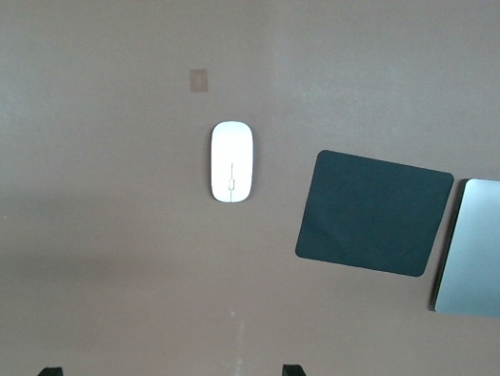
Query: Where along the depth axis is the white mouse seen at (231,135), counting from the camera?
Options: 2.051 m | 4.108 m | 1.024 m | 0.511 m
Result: 0.511 m
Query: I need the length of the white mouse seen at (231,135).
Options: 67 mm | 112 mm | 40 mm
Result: 112 mm
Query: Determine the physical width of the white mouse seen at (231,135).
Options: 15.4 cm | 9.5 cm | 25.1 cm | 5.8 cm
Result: 5.8 cm
